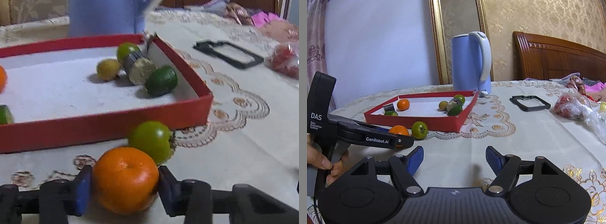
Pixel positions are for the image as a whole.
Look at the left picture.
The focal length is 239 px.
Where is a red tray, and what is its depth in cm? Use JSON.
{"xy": [57, 134], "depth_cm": 18.8}
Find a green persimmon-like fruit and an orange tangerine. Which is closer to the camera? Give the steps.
Green persimmon-like fruit: pixel (153, 140), depth ~ 17.5 cm
Orange tangerine: pixel (125, 181), depth ~ 12.5 cm
Comparison: 12.5 < 17.5
Closer: orange tangerine
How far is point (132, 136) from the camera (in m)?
0.182
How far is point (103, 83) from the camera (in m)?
0.296
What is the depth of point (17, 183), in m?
0.166
